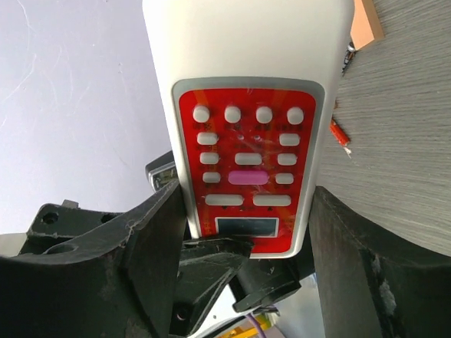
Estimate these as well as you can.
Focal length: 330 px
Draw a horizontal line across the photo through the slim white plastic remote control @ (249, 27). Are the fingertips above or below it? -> Below.
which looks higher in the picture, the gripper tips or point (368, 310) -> The gripper tips.
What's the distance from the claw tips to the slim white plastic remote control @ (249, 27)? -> Roughly 0.081 meters.
